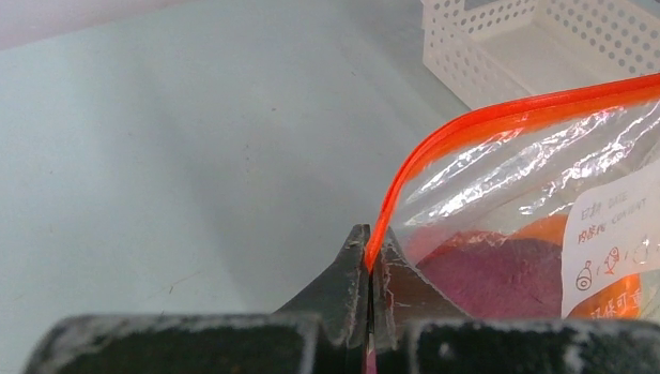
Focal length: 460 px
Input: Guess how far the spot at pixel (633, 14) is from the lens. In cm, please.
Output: 46.5
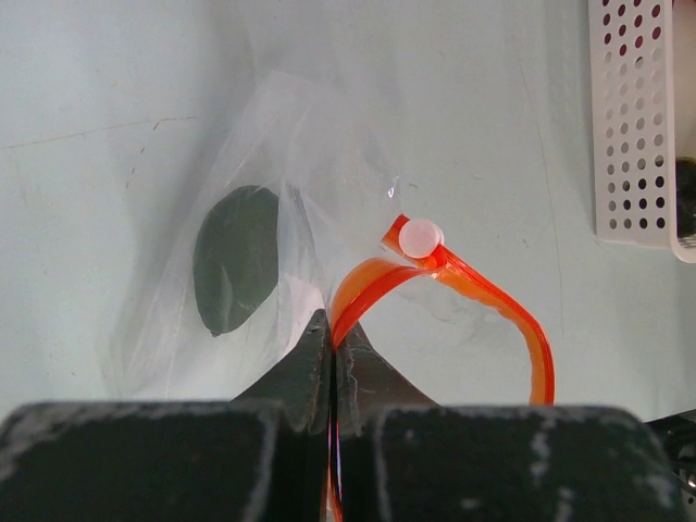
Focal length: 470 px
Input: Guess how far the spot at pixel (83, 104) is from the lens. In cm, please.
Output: 31.1
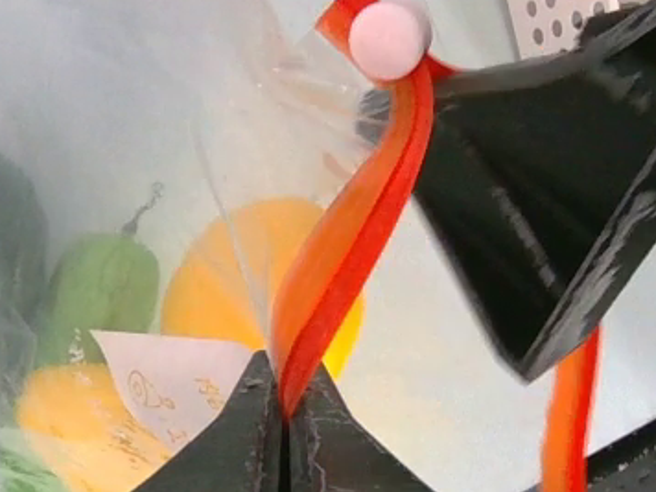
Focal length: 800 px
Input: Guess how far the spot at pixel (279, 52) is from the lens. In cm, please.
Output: 37.9
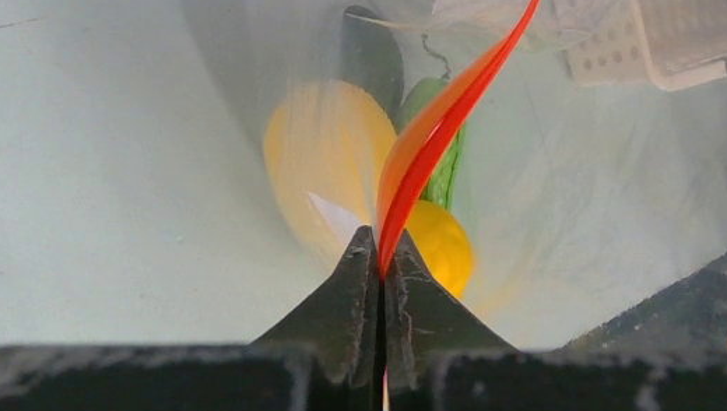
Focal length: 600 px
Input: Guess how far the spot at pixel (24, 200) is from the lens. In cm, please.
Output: 32.3
